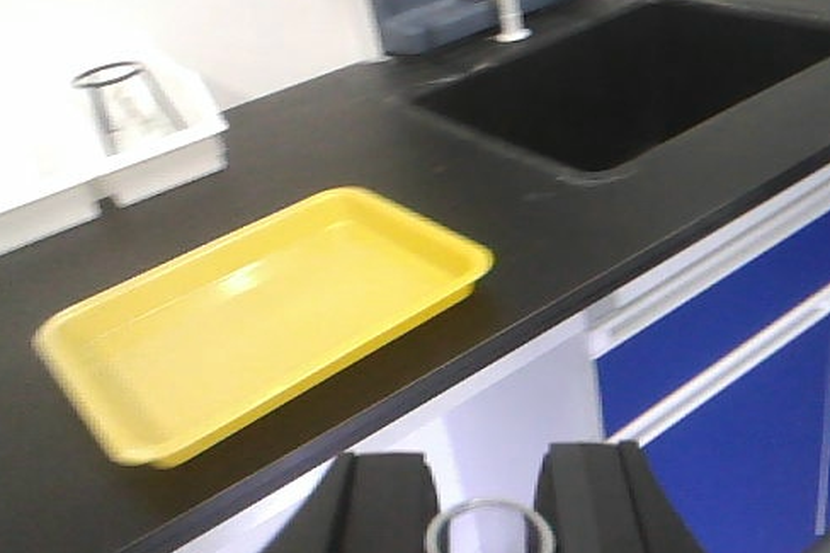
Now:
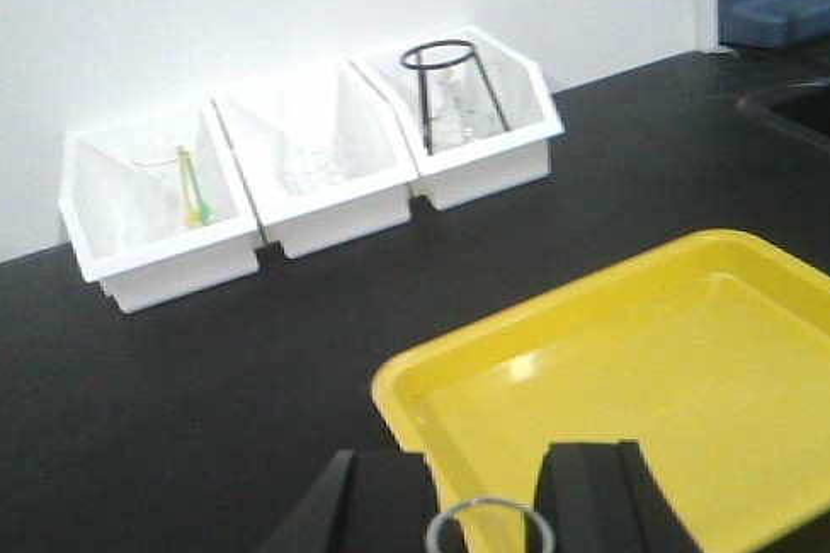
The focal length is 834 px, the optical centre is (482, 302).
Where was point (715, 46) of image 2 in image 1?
[380, 56]
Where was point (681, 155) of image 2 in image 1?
[333, 142]
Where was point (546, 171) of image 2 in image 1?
[219, 166]
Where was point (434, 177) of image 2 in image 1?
[111, 176]
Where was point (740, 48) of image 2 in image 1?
[398, 56]
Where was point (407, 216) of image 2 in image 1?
[96, 214]
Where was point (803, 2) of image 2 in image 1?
[440, 16]
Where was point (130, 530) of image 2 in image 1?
out of view
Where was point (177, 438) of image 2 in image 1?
out of view
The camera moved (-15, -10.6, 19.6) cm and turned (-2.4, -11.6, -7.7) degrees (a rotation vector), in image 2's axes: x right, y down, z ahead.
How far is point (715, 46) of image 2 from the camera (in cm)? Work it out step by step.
In image 1: (380, 56)
Lens distortion: small
Corrected for the turn = (380, 56) rotated by (2.4, 11.6, 7.7) degrees = (586, 17)
Disparity in x = 586 - 715 = -129 px
Pixels from centre = 586 - 482 = 104 px
Depth = (focal length * move right - pixels from centre * move ahead) / disparity = (834 * (-15) - 104 * 19.6) / (-129) = (-12510 - 2038.4) / (-129) = -14548.4 / (-129) = 112.8 cm
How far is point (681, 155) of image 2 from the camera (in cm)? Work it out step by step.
In image 1: (333, 142)
Lens distortion: small
Corrected for the turn = (333, 142) rotated by (2.4, 11.6, 7.7) degrees = (527, 101)
Disparity in x = 527 - 681 = -154 px
Pixels from centre = 527 - 482 = 45 px
Depth = (focal length * move right - pixels from centre * move ahead) / disparity = (834 * (-15) - 45 * 19.6) / (-154) = (-12510 - 882) / (-154) = -13392 / (-154) = 87.0 cm
